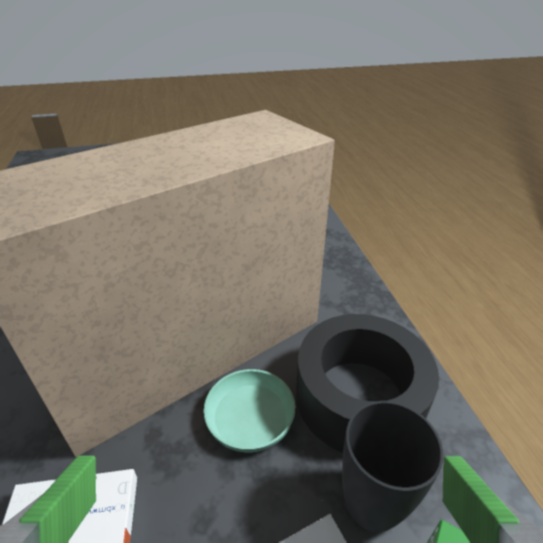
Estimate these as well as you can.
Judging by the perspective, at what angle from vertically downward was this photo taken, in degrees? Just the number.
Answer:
52
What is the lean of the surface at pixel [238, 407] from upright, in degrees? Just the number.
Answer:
90
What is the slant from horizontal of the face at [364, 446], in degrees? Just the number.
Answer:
83
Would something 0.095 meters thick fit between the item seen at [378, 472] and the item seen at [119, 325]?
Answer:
yes
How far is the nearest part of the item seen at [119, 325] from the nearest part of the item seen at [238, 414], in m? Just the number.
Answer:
0.014
